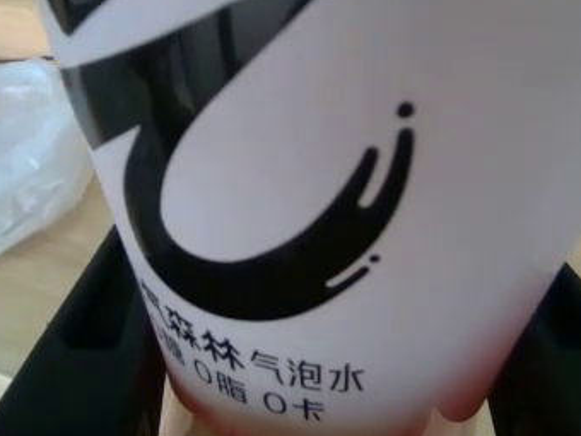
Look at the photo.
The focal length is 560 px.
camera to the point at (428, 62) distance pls about 46 mm
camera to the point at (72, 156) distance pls about 488 mm
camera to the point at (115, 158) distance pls about 61 mm
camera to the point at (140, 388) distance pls about 77 mm
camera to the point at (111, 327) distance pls about 86 mm
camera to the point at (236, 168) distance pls about 55 mm
